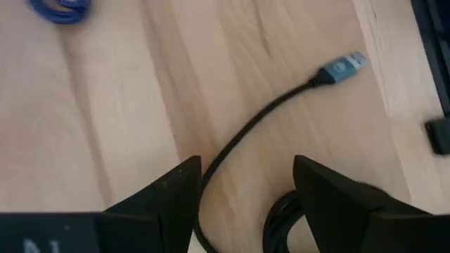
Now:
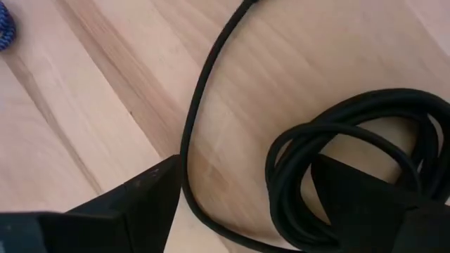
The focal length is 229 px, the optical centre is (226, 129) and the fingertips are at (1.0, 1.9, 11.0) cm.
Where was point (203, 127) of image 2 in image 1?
[233, 168]
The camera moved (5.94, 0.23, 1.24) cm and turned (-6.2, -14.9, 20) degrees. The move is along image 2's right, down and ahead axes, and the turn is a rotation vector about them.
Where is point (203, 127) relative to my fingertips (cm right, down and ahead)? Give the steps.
Match in image 1: (233, 168)
Lens distortion: small
With the camera's turn undone = (233, 168) rotated by (6.2, 14.9, -20) degrees = (302, 129)
Disparity in x = 302 - 203 = 99 px
Pixels from centre = 302 - 226 = 76 px
Depth = (focal length * move right - pixels from centre * move ahead) / disparity = (229 * 5.94 - 76 * 1.24) / 99 = (1360.26 - 94.24) / 99 = 1266.02 / 99 = 12.8 cm
Right of the camera = (x - centre x) * depth / focal length = (203 - 226) * 12.8 / 229 = -1.3 cm
Down from the camera = (y - centre y) * depth / focal length = (127 - 129) * 12.8 / 229 = -0.1 cm
From the fingertips = (right, down, depth) - fingertips = (-1.3, -0.1, 12.8) - (1.0, 1.9, 11.0) = (-2.3, -2.0, 1.8) cm
Would closing now pinch that exact spot? no
